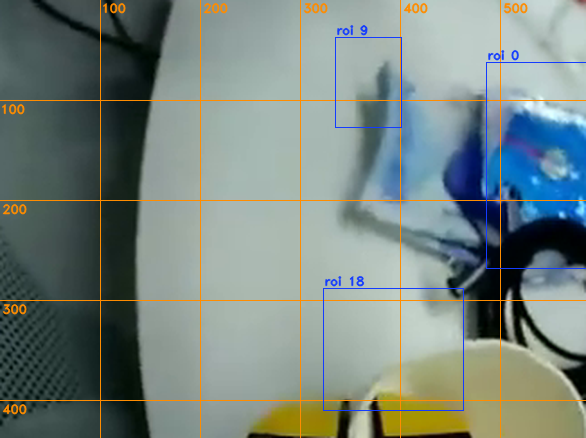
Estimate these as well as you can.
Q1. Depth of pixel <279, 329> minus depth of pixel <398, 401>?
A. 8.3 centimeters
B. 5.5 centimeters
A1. A.

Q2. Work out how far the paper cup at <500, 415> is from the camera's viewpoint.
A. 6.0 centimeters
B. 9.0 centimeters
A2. B.

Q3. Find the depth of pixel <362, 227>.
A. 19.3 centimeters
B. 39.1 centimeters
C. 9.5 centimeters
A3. A.

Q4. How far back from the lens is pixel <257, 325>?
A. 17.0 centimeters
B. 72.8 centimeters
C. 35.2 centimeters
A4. A.

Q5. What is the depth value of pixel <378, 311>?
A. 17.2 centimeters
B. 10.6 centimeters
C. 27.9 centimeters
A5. A.

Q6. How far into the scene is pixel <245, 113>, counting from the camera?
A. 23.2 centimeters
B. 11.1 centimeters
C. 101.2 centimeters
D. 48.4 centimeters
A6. A.

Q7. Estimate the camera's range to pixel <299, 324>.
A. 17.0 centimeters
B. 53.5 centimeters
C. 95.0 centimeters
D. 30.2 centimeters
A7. A.

